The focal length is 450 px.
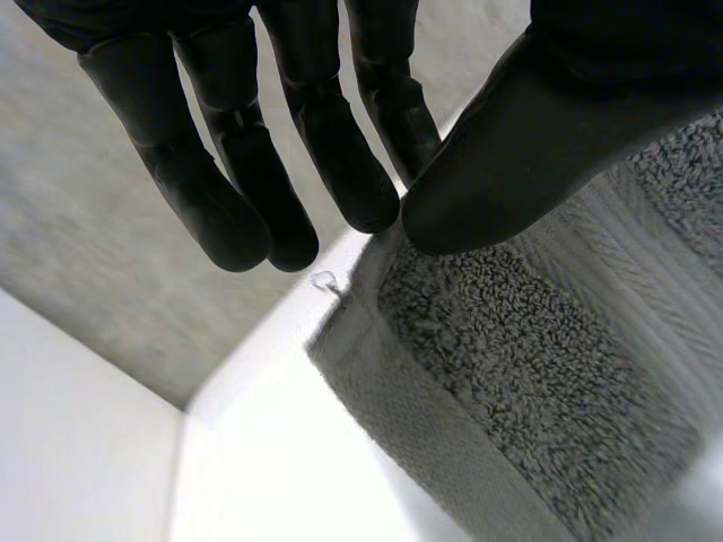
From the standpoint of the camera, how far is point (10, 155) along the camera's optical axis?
0.539 metres

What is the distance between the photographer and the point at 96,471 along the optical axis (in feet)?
1.397

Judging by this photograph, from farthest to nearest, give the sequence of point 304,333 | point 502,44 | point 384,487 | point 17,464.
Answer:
point 502,44
point 304,333
point 17,464
point 384,487

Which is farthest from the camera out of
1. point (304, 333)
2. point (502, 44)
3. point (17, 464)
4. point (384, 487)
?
point (502, 44)

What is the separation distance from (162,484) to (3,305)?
11.59 inches

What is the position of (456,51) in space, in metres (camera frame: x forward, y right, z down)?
(0.687, 0.147, -0.349)

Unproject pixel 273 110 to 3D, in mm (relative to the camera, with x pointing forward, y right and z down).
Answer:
(622, -125, -232)

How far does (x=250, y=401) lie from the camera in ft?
1.578

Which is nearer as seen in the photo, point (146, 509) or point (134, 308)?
point (146, 509)

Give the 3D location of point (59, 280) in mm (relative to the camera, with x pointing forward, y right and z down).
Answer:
(582, -402, 8)

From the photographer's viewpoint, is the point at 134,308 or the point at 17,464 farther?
the point at 134,308

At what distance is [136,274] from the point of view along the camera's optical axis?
1.999 ft

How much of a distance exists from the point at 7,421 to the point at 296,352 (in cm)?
26.8

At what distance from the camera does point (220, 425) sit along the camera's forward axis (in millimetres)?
500

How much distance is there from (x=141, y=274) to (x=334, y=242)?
0.910 ft

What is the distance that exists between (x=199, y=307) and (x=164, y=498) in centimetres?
26.4

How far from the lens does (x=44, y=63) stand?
53.2 centimetres

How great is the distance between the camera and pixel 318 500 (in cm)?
27.9

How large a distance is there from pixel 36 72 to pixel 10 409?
395mm

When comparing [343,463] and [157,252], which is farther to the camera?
[157,252]

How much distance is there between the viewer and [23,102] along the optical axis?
1.748ft

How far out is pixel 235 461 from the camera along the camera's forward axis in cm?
40.6

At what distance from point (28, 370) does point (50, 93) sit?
335 millimetres
